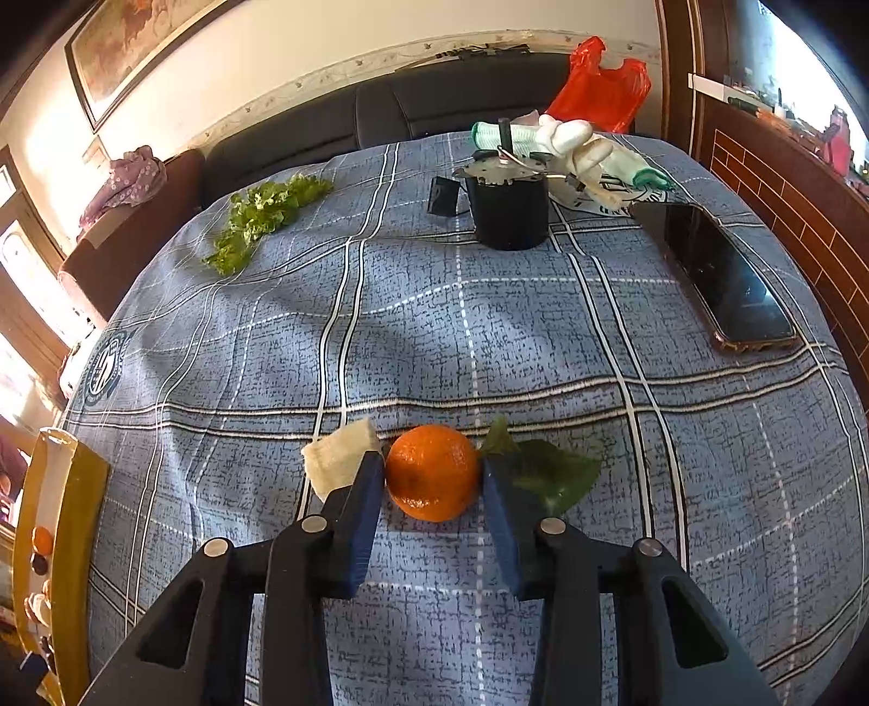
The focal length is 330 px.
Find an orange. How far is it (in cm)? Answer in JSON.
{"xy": [433, 471], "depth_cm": 11.0}
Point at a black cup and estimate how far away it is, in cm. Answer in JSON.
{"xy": [509, 209], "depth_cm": 19.4}
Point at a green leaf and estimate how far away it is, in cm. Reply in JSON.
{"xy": [549, 476], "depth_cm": 12.3}
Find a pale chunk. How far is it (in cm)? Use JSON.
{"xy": [340, 459], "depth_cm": 13.0}
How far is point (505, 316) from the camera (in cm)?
16.4
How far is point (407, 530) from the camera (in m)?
0.13
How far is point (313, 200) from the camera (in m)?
0.35
